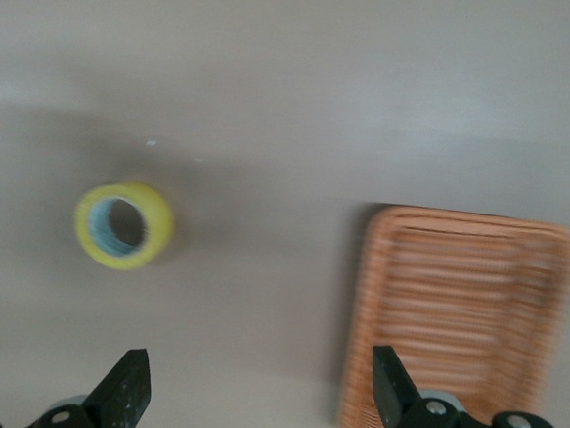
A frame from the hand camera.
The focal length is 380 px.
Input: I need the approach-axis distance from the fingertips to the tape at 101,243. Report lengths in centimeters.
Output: 32.3 cm or so.
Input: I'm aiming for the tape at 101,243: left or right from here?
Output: The tape at 101,243? left.
